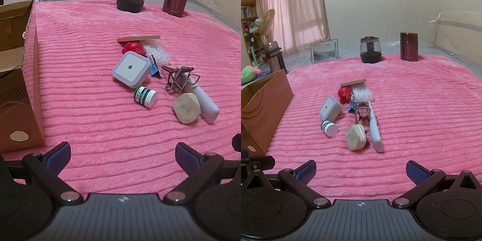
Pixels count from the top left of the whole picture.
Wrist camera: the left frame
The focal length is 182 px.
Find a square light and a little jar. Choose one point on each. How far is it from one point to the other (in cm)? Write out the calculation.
Square light: pixel (131, 69), depth ≈ 34.5 cm
Little jar: pixel (145, 97), depth ≈ 30.6 cm
Gap in the image plane ≈ 5.8 cm
Depth gap = 34.5 − 30.6 = 3.9 cm
Straight-line distance = √(gap in the image plane² + depth gap²) = √(5.8² + 3.9²) = 7.0 cm
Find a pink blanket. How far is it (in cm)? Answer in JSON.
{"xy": [104, 116], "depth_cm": 28.9}
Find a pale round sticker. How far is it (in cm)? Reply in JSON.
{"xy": [19, 136], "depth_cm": 19.9}
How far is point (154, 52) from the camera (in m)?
0.431
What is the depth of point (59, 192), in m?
0.062
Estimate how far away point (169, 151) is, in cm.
25.8
